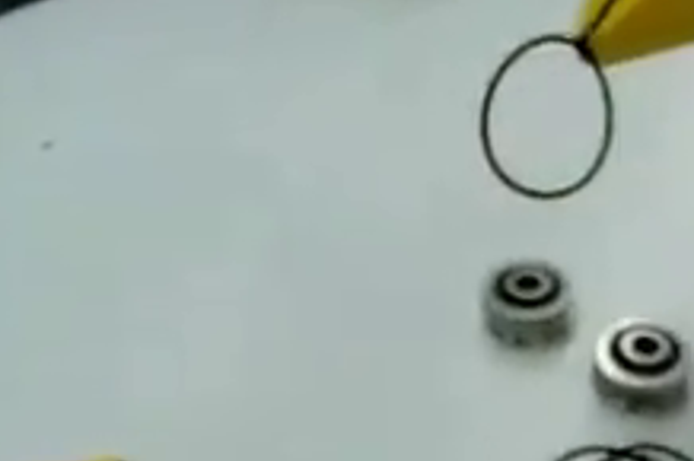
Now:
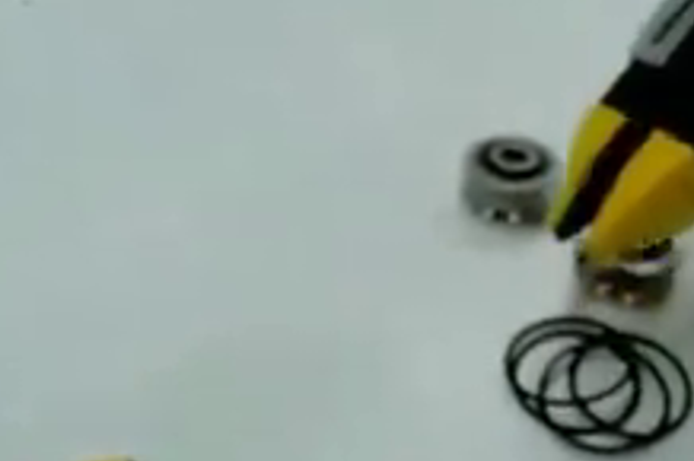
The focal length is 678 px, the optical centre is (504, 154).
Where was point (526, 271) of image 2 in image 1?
[551, 396]
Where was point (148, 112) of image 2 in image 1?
[180, 262]
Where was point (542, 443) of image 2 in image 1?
out of view
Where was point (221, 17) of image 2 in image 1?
[236, 149]
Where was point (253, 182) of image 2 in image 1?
[288, 328]
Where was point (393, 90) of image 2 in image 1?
[408, 215]
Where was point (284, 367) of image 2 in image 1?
out of view
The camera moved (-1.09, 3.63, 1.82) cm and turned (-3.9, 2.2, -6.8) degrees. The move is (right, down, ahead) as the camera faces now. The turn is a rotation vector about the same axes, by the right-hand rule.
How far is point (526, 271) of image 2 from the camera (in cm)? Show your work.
Same point in image 1: (551, 396)
Lens distortion: too large to triangulate
Depth ~ 25.7 cm
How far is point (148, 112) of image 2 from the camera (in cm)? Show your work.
Same point in image 1: (180, 262)
Lens distortion: too large to triangulate
Depth ~ 31.9 cm
